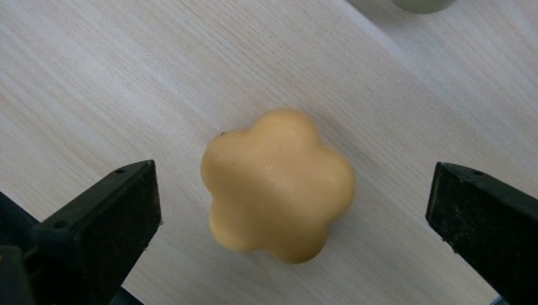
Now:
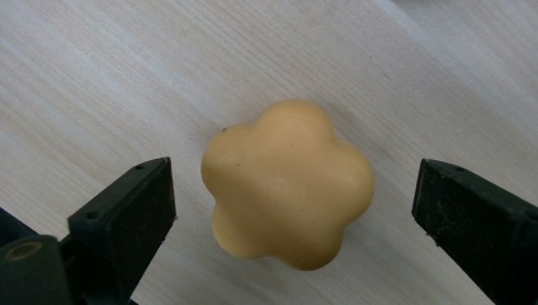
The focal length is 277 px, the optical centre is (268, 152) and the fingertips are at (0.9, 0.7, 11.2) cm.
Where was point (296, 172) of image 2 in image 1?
[285, 172]
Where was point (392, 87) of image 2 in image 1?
[375, 100]
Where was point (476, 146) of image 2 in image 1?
[451, 155]
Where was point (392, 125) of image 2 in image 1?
[375, 134]
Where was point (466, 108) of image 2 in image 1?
[442, 121]
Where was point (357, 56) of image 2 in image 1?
[343, 72]
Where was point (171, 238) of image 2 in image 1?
[171, 235]
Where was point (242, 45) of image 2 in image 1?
[242, 60]
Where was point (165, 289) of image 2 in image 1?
[163, 284]
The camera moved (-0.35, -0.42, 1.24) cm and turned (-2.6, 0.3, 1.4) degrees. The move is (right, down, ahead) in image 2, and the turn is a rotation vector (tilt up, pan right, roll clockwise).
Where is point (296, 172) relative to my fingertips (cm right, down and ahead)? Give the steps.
Match in image 1: (285, 172)
Lens distortion: small
With the camera's turn undone = (285, 172) rotated by (2.6, -0.3, -1.4) degrees = (284, 159)
Disparity in y = 159 - 172 = -13 px
Pixels from centre = 159 - 152 = 7 px
Depth = (focal length × move down - pixels from centre × move ahead) / disparity = (277 × (-0.42) - 7 × 1.24) / (-13) = (-116.34 - 8.68) / (-13) = -125.02 / (-13) = 9.6 cm
Right of the camera = (x - centre x) × depth / focal length = (296 - 268) × 9.6 / 277 = 1.0 cm
Down from the camera = (y - centre y) × depth / focal length = (172 - 152) × 9.6 / 277 = 0.7 cm
Offset = (right, down, depth) - fingertips = (1.0, 0.7, 9.6) - (0.9, 0.7, 11.2) = (0.1, 0.0, -1.6) cm
Would the fingertips close on that exact spot? yes
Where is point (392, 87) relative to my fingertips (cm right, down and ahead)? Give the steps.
Match in image 1: (375, 100)
Lens distortion: small
With the camera's turn undone = (375, 100) rotated by (2.6, -0.3, -1.4) degrees = (373, 84)
Disparity in x = 373 - 392 = -19 px
Pixels from centre = 373 - 268 = 105 px
Depth = (focal length × move right - pixels from centre × move ahead) / disparity = (277 × (-0.35) - 105 × 1.24) / (-19) = (-96.95 - 130.2) / (-19) = -227.15 / (-19) = 12.0 cm
Right of the camera = (x - centre x) × depth / focal length = (392 - 268) × 12.0 / 277 = 5.4 cm
Down from the camera = (y - centre y) × depth / focal length = (87 - 152) × 12.0 / 277 = -2.8 cm
Offset = (right, down, depth) - fingertips = (5.4, -2.8, 12.0) - (0.9, 0.7, 11.2) = (4.5, -3.5, 0.8) cm
Would the fingertips close on that exact spot? no
